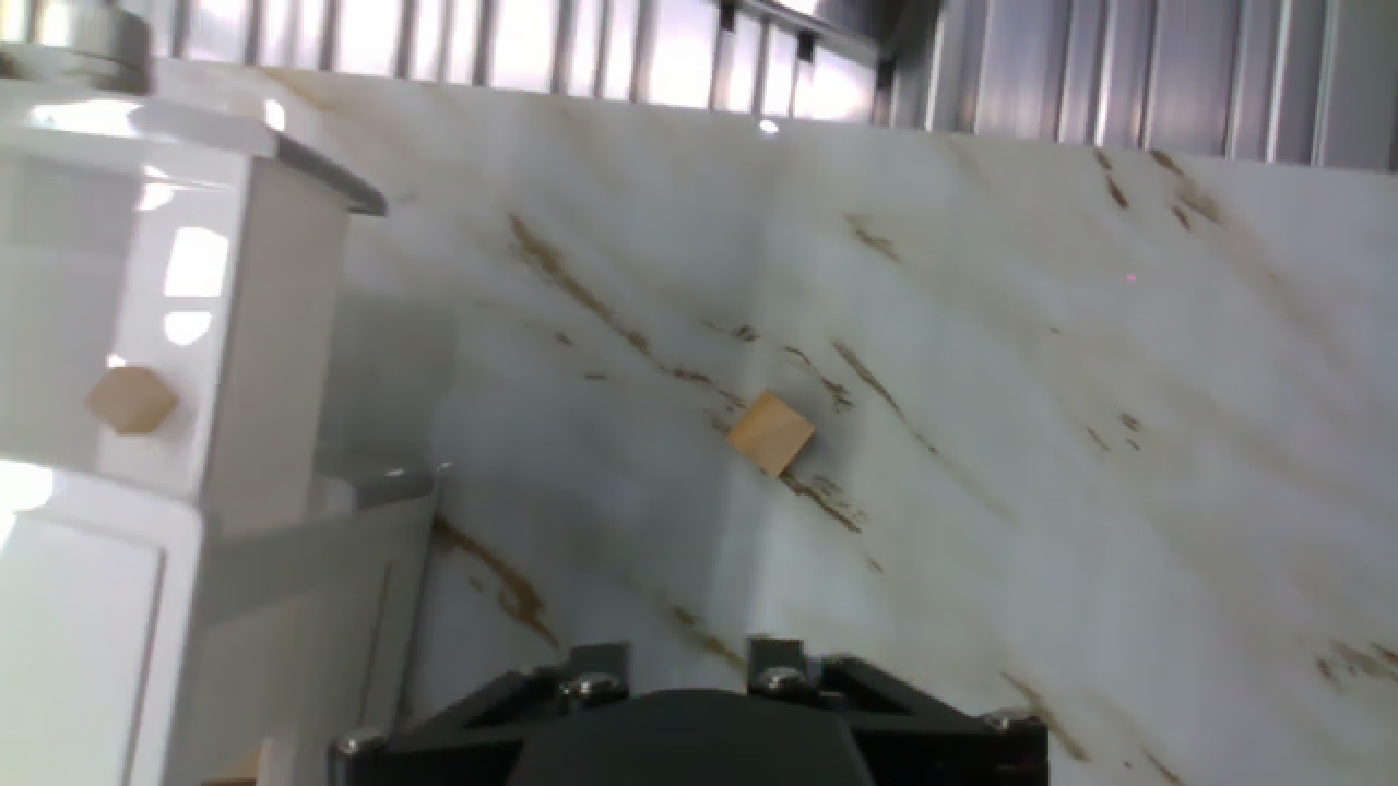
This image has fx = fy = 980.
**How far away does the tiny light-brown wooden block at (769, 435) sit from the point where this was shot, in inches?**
17.5 in

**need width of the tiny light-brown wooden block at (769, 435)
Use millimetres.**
28 mm

